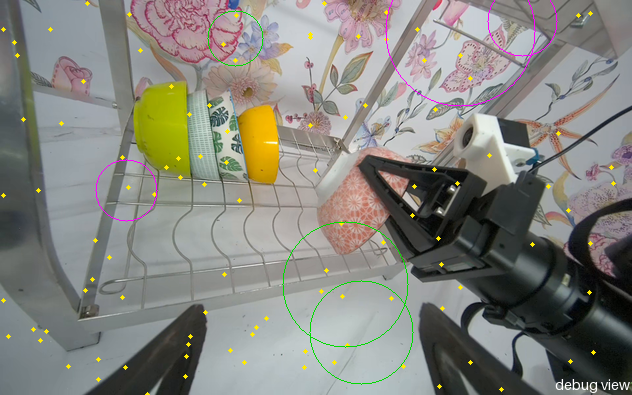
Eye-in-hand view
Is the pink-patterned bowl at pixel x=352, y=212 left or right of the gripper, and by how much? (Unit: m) right: 0.036 m
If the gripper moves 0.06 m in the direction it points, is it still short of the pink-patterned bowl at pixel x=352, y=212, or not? yep
